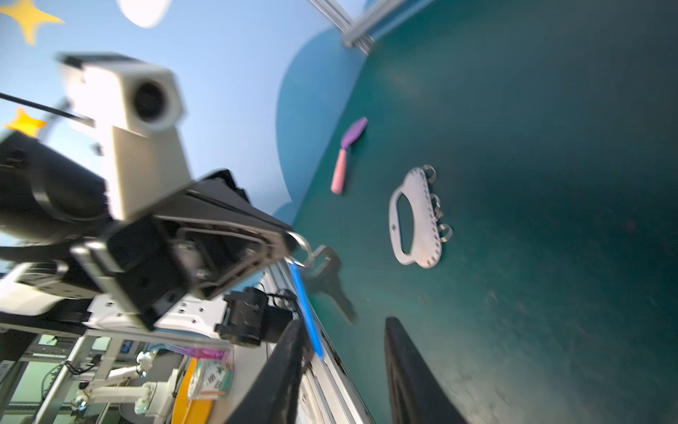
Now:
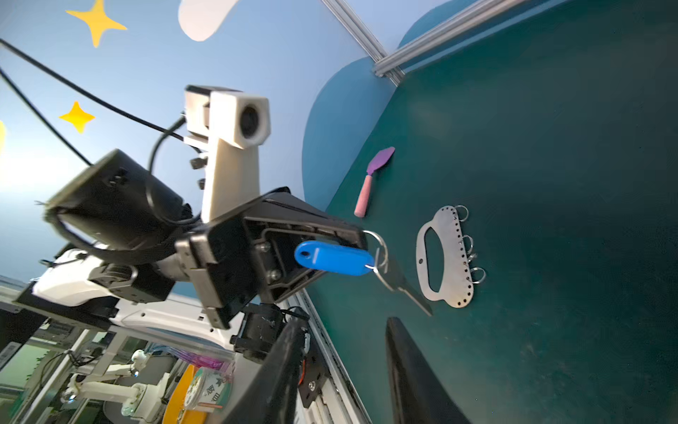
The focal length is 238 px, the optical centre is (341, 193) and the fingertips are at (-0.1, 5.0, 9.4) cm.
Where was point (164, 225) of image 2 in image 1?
[68, 222]
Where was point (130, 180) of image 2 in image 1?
[33, 164]
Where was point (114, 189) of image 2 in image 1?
[10, 174]
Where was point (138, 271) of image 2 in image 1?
[69, 265]
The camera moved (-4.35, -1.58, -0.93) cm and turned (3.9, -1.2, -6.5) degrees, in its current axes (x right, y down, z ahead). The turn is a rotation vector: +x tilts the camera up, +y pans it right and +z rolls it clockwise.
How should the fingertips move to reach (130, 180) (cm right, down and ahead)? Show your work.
Match in image 1: (33, 164)
Lens distortion: small
Corrected for the turn = (33, 164) rotated by (-3.9, 1.2, 6.5) degrees = (53, 148)
Shift in x = 53 - 130 = -77 px
Pixels from centre = 53 - 341 = -288 px
Depth = (focal length * move right - pixels from centre * move ahead) / shift = (238 * (-4.35) - (-288) * (-0.93)) / (-77) = (-1035.3 - 267.84) / (-77) = -1303.14 / (-77) = 16.9 cm
Right of the camera = (x - centre x) * depth / focal length = (130 - 341) * 16.9 / 238 = -15.0 cm
Down from the camera = (y - centre y) * depth / focal length = (180 - 193) * 16.9 / 238 = -0.9 cm
From the fingertips = (right, down, depth) - fingertips = (-15.0, -0.9, 16.9) - (-0.1, 5.0, 9.4) = (-14.9, -5.9, 7.5) cm
Between the fingers? no
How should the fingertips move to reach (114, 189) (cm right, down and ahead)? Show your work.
Match in image 1: (10, 174)
Lens distortion: small
Corrected for the turn = (10, 174) rotated by (-3.9, 1.2, 6.5) degrees = (30, 155)
Shift in x = 30 - 114 = -84 px
Pixels from centre = 30 - 341 = -311 px
Depth = (focal length * move right - pixels from centre * move ahead) / shift = (238 * (-4.35) - (-311) * (-0.93)) / (-84) = (-1035.3 - 289.23) / (-84) = -1324.53 / (-84) = 15.8 cm
Right of the camera = (x - centre x) * depth / focal length = (114 - 341) * 15.8 / 238 = -15.1 cm
Down from the camera = (y - centre y) * depth / focal length = (189 - 193) * 15.8 / 238 = -0.3 cm
From the fingertips = (right, down, depth) - fingertips = (-15.1, -0.3, 15.8) - (-0.1, 5.0, 9.4) = (-15.0, -5.3, 6.4) cm
Between the fingers? no
